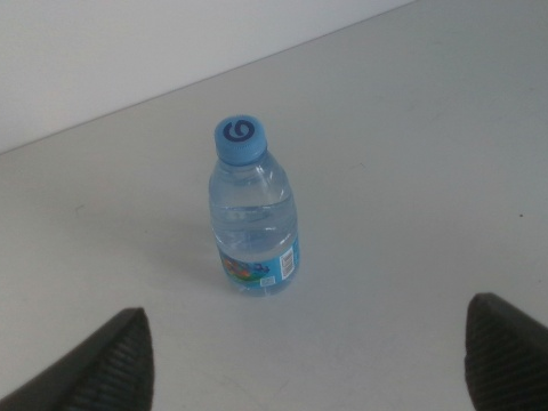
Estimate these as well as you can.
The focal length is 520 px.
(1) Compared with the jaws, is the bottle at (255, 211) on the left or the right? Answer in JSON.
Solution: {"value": "left"}
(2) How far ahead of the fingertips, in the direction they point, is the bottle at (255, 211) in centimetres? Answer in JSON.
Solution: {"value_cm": 23}
